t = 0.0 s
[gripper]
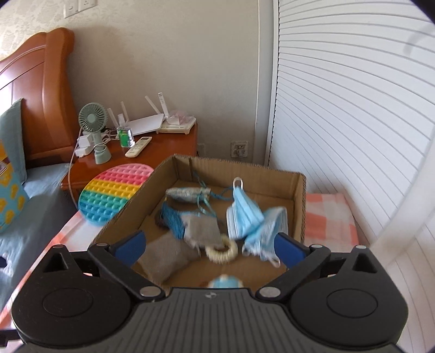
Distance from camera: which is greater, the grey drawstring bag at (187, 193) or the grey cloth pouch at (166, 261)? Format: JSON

{"estimate": "grey drawstring bag"}

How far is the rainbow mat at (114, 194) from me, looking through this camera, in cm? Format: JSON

{"estimate_cm": 40.2}

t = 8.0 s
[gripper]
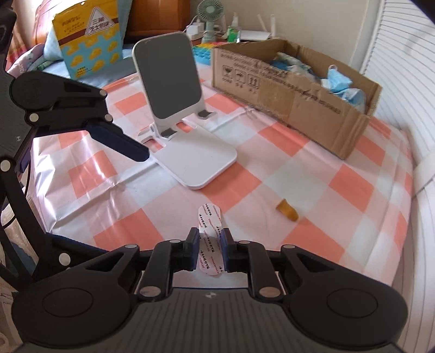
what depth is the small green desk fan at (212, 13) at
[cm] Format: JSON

{"estimate_cm": 55.2}

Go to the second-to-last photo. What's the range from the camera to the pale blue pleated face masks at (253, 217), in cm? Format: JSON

{"estimate_cm": 26.5}

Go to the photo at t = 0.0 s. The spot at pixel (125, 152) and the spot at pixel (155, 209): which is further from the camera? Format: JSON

{"estimate": "spot at pixel (125, 152)"}

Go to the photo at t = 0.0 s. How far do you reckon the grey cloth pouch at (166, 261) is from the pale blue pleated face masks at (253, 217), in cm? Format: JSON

{"estimate_cm": 13.0}

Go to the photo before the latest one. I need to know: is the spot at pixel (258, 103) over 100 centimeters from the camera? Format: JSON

{"estimate": false}

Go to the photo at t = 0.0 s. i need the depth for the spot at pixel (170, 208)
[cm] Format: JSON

{"estimate_cm": 33.4}

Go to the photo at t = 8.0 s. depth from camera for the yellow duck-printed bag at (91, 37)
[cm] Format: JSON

{"estimate_cm": 48.7}

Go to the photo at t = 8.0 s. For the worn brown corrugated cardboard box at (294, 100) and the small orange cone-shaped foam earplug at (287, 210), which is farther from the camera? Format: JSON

{"estimate": "worn brown corrugated cardboard box"}

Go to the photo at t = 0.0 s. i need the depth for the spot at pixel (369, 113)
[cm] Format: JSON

{"estimate_cm": 26.3}

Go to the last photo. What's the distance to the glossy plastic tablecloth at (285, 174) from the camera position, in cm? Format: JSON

{"estimate_cm": 21.4}

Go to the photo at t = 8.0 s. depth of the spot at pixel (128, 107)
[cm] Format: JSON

{"estimate_cm": 29.5}

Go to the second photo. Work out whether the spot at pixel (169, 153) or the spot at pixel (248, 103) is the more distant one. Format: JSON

{"estimate": "spot at pixel (248, 103)"}

